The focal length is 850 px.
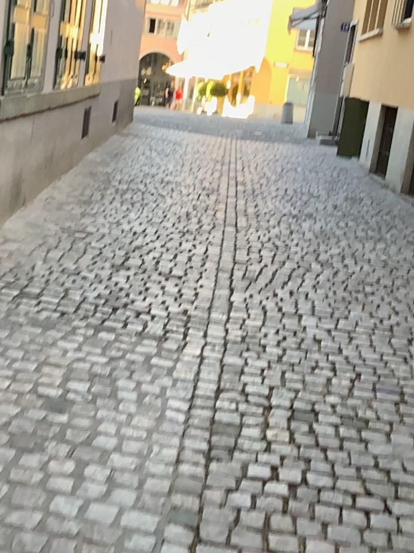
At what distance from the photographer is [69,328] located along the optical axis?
3.88 metres

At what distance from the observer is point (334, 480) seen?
278 cm

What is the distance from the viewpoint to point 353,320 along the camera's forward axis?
14.8ft

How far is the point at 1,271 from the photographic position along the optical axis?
4.50m

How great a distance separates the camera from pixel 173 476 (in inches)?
106

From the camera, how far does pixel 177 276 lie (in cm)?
495

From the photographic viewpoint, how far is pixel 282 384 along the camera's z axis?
3546 millimetres

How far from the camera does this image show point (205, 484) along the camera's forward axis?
266 centimetres
